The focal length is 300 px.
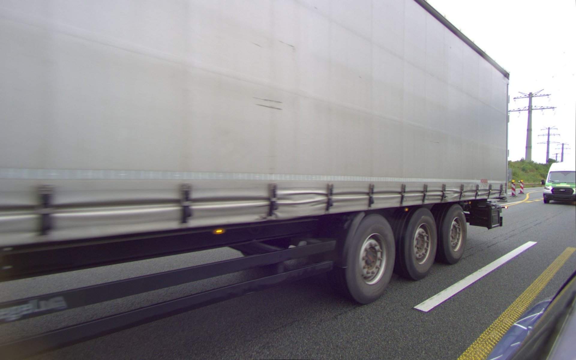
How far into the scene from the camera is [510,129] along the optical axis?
7030mm

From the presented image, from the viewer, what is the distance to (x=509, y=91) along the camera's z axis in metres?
7.01

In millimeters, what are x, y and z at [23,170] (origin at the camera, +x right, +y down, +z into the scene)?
(-1218, -29, 1394)

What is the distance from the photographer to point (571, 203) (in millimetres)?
17970

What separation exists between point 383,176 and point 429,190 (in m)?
1.29

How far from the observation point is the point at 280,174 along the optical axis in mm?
2411

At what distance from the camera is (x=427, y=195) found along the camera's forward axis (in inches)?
171

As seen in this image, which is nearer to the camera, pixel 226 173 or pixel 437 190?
pixel 226 173

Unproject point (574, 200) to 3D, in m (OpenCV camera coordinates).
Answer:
(19.85, 1.58, 20.39)

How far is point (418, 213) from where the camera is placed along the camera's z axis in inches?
168

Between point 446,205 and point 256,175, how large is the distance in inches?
149

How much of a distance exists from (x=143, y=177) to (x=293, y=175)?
3.81 feet

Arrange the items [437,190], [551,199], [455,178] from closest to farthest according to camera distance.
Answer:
1. [437,190]
2. [455,178]
3. [551,199]

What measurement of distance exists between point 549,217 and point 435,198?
33.9 feet

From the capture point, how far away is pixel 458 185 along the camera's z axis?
5098 millimetres

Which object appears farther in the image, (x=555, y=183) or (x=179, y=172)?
(x=555, y=183)

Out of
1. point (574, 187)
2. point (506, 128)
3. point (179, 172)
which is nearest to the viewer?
point (179, 172)

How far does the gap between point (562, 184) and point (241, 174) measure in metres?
23.9

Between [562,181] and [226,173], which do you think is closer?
[226,173]

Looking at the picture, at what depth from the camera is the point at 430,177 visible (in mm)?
4330

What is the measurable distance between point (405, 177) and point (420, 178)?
44 cm

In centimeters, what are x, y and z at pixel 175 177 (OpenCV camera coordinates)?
(-70, 0, 191)

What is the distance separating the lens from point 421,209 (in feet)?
14.5
